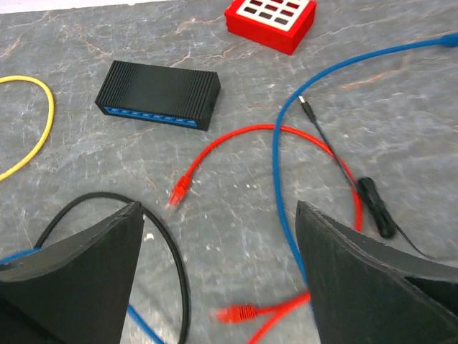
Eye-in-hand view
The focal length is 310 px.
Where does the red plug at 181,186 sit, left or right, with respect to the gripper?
left
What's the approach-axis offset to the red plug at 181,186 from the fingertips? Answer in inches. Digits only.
4.7
